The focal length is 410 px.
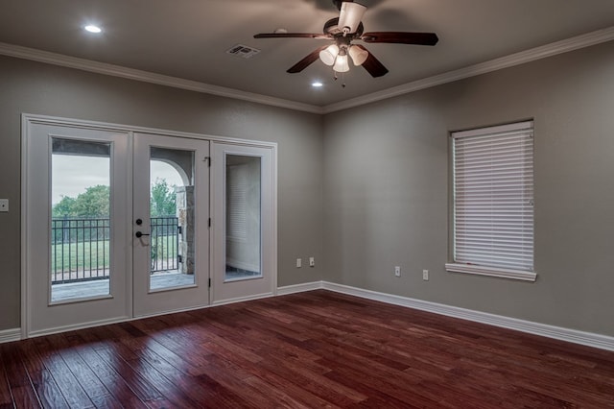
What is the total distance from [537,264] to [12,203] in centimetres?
511

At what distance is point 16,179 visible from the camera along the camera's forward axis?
153 inches

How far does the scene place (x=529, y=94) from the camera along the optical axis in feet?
13.4

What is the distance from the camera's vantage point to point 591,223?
145 inches

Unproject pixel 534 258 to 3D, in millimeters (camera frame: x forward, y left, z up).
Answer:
(4020, -2258, -537)

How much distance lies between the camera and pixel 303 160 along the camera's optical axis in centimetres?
611

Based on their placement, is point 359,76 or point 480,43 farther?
point 359,76

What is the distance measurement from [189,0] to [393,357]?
10.7 feet

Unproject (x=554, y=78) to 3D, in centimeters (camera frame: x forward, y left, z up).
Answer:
(391, -239, 122)

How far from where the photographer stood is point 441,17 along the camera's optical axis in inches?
130

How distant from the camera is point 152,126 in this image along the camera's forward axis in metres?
4.68

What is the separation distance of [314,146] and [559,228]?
3.49 m

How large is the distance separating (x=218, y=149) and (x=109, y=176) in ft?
4.40

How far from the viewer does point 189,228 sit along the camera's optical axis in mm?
4961

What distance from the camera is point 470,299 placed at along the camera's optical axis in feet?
14.8

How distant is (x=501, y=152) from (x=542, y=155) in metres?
0.43

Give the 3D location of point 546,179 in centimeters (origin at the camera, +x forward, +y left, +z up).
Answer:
(395, -233, 25)

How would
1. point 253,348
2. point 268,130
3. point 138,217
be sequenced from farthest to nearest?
point 268,130, point 138,217, point 253,348

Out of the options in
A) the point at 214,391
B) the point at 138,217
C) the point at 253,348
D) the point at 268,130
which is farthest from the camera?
the point at 268,130

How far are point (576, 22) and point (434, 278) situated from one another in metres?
2.90

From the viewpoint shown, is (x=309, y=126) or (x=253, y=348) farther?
(x=309, y=126)

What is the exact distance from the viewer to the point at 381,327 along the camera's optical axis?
423 cm

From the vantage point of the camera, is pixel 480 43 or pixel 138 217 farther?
pixel 138 217
